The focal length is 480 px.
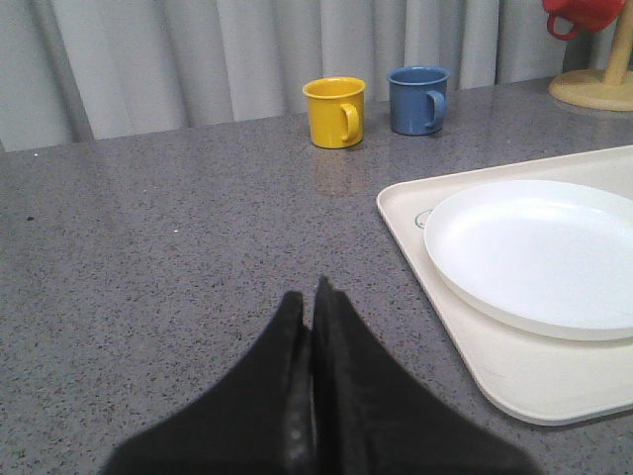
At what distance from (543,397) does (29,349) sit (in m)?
0.336

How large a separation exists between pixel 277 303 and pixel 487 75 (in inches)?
22.00

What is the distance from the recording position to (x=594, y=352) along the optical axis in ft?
0.978

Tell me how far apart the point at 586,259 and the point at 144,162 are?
49.5cm

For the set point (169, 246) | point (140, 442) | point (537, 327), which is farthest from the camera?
point (169, 246)

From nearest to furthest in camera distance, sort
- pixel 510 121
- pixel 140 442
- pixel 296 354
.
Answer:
pixel 140 442 → pixel 296 354 → pixel 510 121

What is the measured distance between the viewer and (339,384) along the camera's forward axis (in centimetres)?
8.0

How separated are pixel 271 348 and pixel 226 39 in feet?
2.106

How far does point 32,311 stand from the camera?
379mm

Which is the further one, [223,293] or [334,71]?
[334,71]

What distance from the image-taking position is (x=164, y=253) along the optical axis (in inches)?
17.04

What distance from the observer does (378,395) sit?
0.073 m

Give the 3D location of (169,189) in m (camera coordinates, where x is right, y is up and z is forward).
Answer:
(-0.165, 0.029, 0.544)

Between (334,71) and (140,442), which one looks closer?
(140,442)

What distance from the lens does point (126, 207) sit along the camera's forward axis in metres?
0.515

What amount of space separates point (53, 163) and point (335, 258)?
1.430 feet

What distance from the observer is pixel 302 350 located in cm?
9.9

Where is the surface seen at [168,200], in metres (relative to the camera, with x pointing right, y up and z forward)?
(-0.159, 0.016, 0.520)

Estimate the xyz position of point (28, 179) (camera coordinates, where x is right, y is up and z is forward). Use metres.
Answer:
(-0.353, 0.044, 0.597)

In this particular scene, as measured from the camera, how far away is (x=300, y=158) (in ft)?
1.918

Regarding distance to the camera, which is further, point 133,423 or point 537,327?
point 537,327

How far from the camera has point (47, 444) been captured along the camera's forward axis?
10.88 inches

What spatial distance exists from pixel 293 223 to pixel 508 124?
1.100 feet
